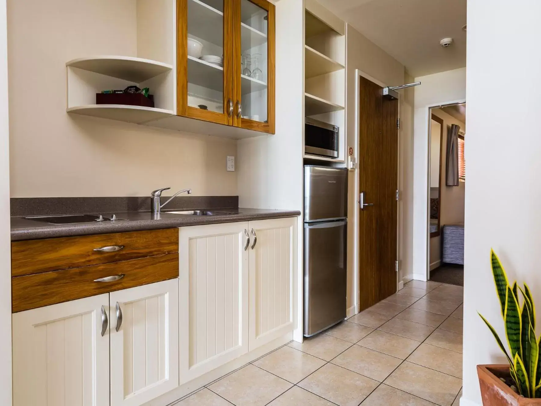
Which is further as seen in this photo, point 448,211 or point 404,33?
point 448,211

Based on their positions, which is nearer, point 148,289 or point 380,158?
point 148,289

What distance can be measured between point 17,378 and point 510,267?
1.91 meters

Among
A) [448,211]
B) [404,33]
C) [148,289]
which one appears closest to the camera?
[148,289]

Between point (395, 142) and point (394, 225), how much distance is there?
87 centimetres

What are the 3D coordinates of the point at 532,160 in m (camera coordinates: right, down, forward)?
(1.07, -0.17, 1.40)

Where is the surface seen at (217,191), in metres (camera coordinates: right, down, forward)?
(-0.40, -0.09, 2.54)

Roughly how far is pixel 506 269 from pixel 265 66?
73.3 inches

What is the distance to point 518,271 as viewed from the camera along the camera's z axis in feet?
4.73

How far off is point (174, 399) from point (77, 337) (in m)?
0.66

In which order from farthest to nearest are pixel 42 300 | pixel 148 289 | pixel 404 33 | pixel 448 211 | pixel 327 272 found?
1. pixel 448 211
2. pixel 404 33
3. pixel 327 272
4. pixel 148 289
5. pixel 42 300

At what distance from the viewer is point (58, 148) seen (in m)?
1.77

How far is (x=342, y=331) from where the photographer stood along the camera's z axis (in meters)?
2.53

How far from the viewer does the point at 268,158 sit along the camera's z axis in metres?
2.49

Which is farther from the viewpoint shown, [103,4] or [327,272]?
[327,272]

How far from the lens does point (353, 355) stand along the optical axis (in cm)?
214

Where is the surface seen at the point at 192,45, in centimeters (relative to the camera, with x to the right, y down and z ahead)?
(-44, -89, 193)

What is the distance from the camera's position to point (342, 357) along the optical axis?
2.12 m

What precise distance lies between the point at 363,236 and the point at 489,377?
68.9 inches

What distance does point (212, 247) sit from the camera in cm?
177

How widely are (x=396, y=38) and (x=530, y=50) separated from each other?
1.87 meters

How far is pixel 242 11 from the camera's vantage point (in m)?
2.20

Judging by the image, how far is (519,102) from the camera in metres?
1.43
